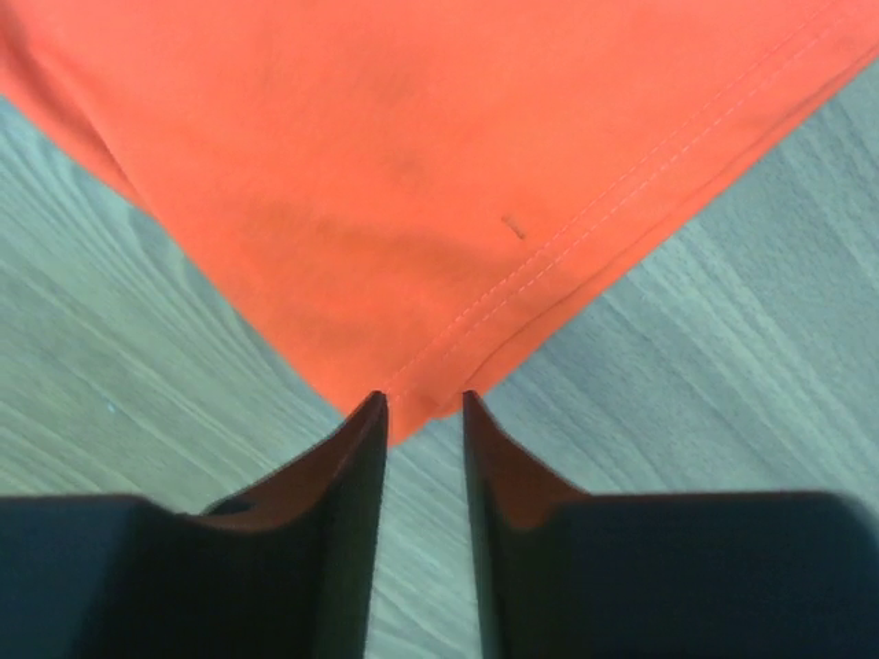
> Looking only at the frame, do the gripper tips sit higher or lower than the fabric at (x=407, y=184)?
Lower.
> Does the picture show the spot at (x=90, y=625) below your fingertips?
Yes.
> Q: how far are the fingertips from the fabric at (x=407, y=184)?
7 centimetres.
